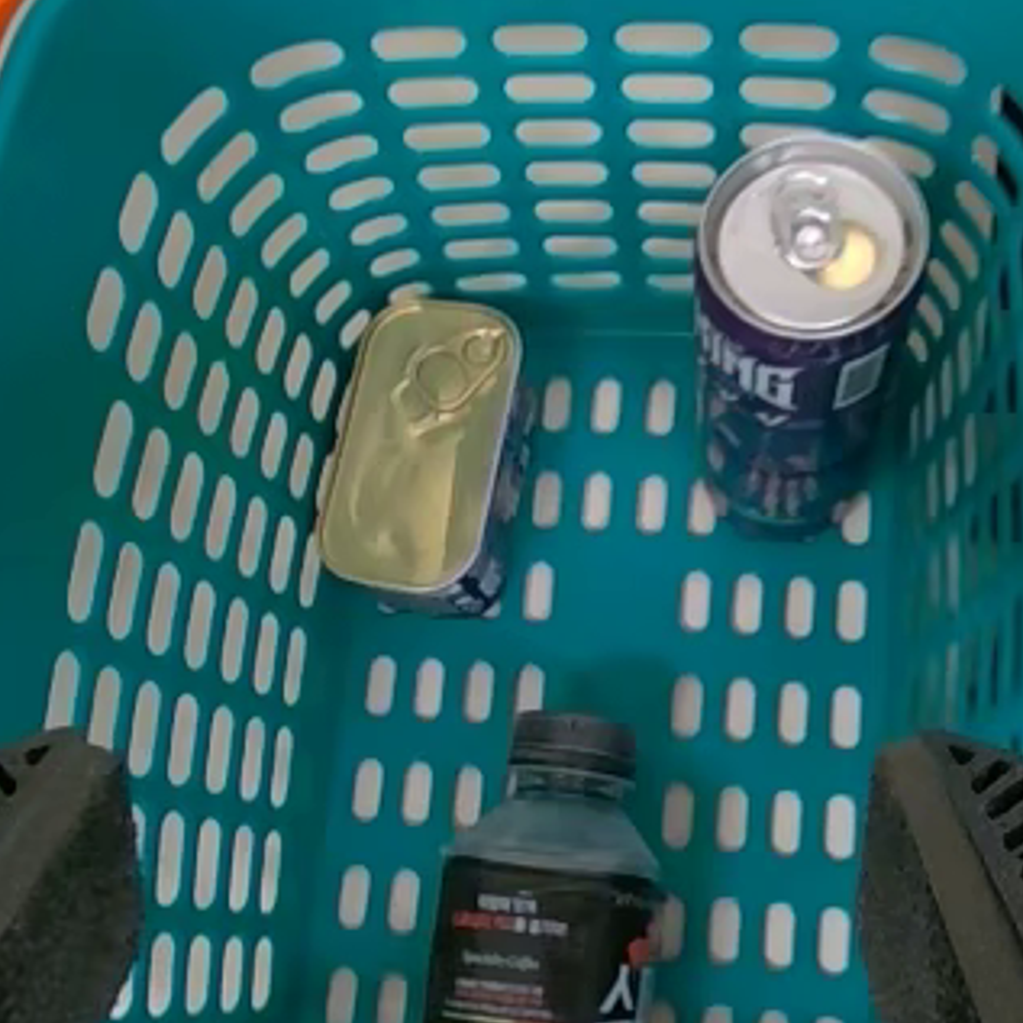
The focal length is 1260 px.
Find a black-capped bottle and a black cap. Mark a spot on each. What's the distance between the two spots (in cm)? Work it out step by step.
Black-capped bottle: at (537, 976), depth ≈ 35.4 cm
Black cap: at (579, 743), depth ≈ 38.0 cm
Offset in the image plane ≈ 6.4 cm
Depth offset = 38.0 - 35.4 = 2.6 cm
Distance = √(offset in the image plane² + depth offset²) = √(6.4² + 2.6²) = 6.9 cm
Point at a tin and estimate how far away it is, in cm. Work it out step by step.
Location: (811, 227)
Edge pixels: (698, 335), (901, 335)
Span in the image = 901 - 698 = 203 px
Real span ≈ 5.0 cm
Distance from the camera = focal length × real span / span in the image = 1260 × 5.0 / 203 = 31.0 cm
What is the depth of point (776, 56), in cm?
33.8
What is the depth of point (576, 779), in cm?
38.1
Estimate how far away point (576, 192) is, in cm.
40.0
